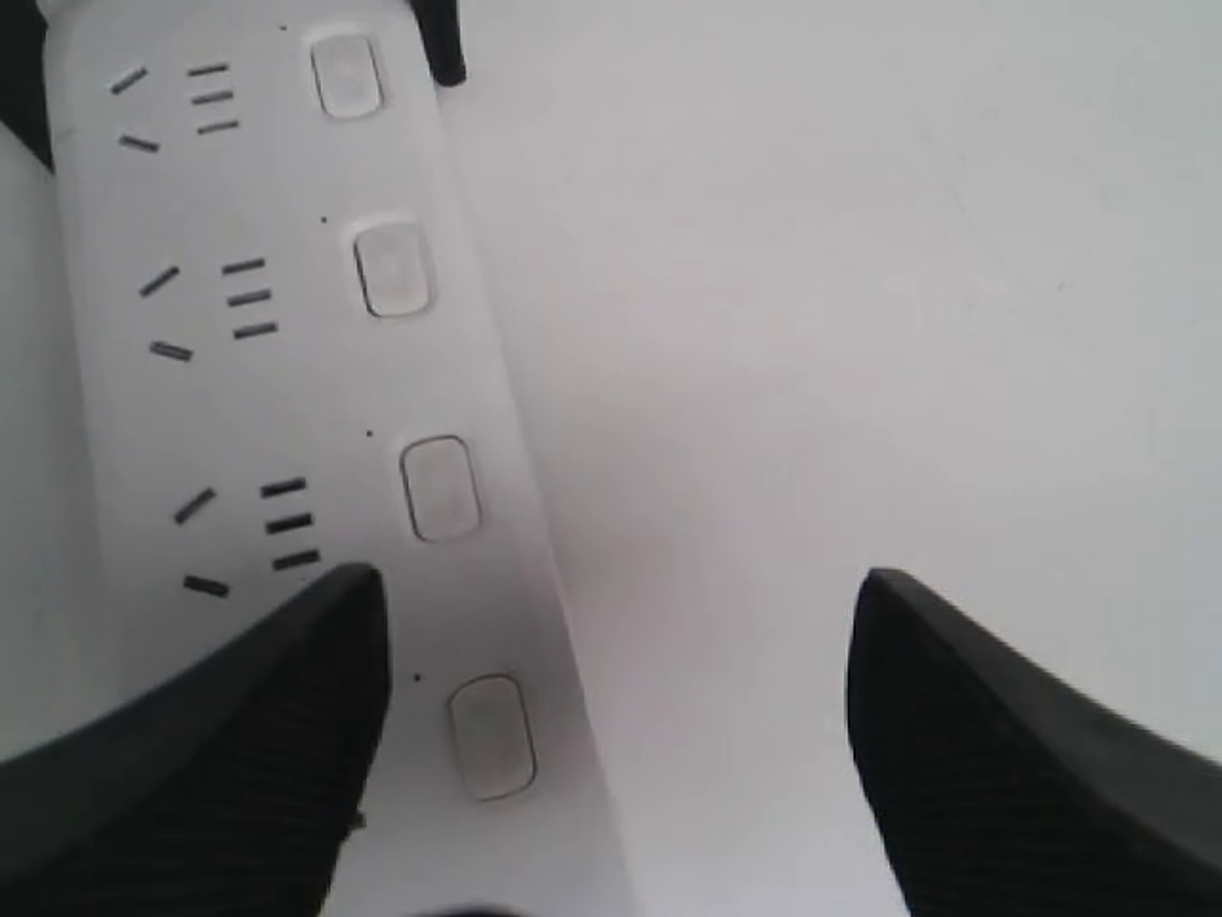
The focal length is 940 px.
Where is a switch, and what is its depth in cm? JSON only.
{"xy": [487, 736], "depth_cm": 14.8}
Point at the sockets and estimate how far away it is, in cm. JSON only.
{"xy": [237, 535], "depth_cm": 15.4}
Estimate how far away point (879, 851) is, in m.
0.100
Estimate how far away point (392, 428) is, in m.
0.162
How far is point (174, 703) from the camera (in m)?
0.081
